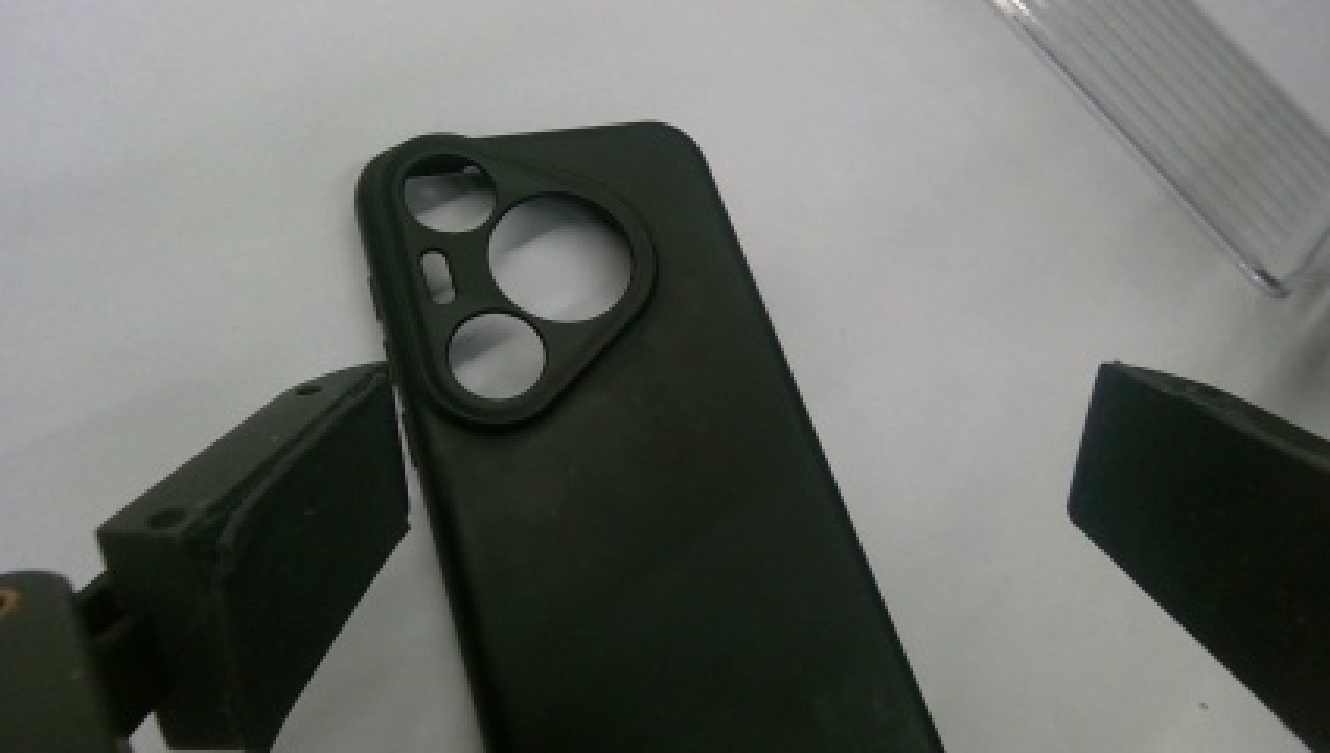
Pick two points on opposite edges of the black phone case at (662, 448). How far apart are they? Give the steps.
True size: about 7.5 cm
Opposite edges: (429, 508), (803, 412)
Size in the image = sqrt((803 - 429)^2 + (508 - 412)^2) = 386 px
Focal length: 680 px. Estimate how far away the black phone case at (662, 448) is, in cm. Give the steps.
Distance = focal length * true size / size in the image = 680 * 7.5 / 386 = 13.2 cm
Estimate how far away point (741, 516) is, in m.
0.130
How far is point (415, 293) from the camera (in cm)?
12.7
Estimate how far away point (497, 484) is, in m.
0.120
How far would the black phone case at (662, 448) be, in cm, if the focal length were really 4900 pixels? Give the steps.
Distance = focal length * true size / size in the image = 4900 * 7.5 / 386 = 95.2 cm
